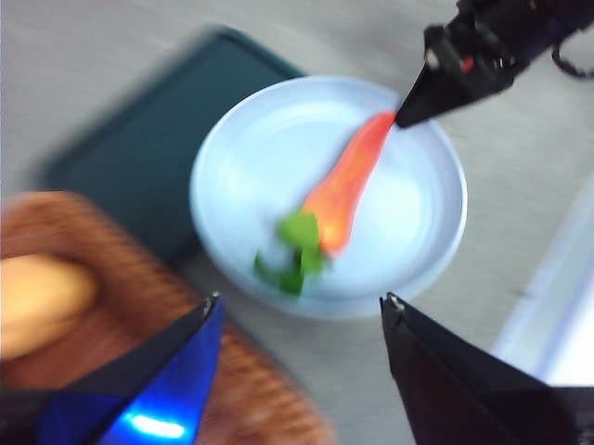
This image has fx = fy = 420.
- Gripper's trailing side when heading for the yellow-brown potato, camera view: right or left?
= right
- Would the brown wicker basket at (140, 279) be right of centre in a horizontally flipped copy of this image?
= yes
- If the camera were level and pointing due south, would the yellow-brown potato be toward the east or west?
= east
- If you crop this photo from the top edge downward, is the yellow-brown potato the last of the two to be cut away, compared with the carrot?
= yes
